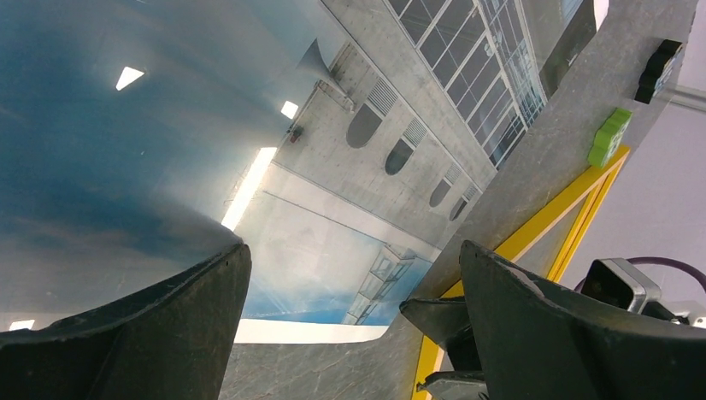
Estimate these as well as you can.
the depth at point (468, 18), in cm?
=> 17.0
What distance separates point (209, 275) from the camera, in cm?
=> 11.0
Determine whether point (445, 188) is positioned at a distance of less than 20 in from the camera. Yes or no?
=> yes
